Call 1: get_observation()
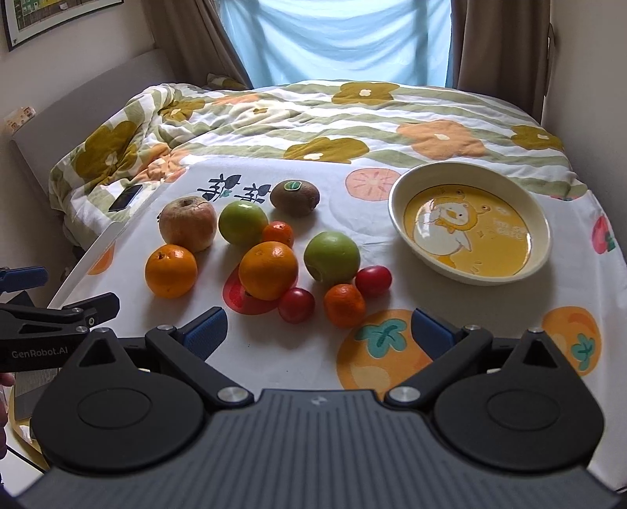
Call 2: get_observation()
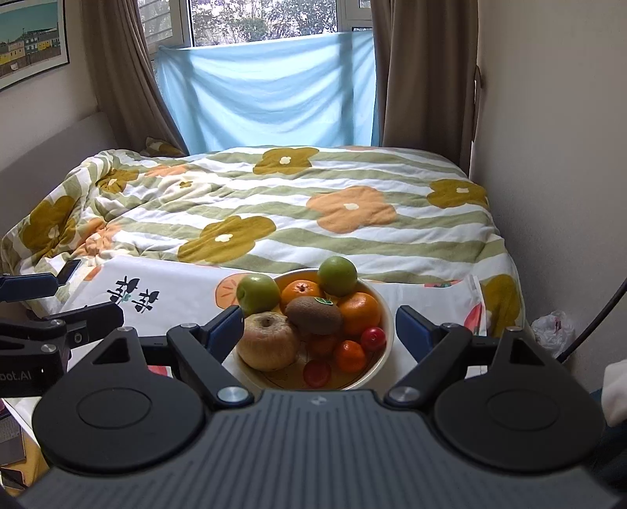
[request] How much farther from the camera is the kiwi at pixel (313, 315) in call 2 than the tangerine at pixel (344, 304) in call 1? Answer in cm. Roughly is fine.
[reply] 7 cm
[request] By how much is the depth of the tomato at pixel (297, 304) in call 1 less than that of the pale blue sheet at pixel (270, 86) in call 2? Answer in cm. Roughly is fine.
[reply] 120 cm
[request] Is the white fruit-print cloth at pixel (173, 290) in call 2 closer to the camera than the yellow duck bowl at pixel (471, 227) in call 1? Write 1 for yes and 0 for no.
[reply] 0
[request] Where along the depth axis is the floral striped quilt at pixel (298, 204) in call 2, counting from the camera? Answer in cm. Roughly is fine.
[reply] 97 cm
